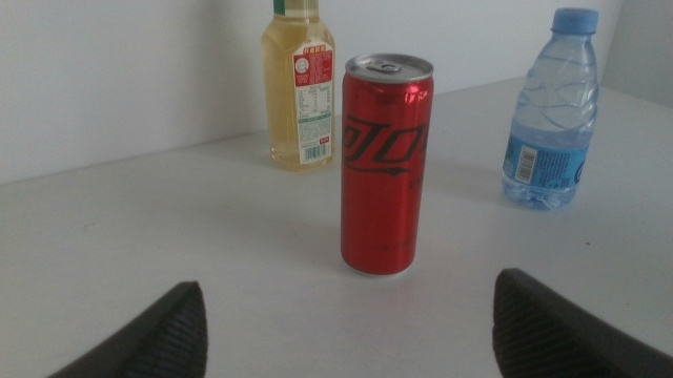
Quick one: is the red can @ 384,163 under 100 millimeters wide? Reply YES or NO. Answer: YES.
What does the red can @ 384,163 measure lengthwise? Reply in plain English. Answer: Maybe 152 millimeters.
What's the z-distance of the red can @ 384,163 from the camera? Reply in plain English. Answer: Roughly 293 millimeters.
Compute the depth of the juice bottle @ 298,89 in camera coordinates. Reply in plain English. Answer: Around 445 millimeters.
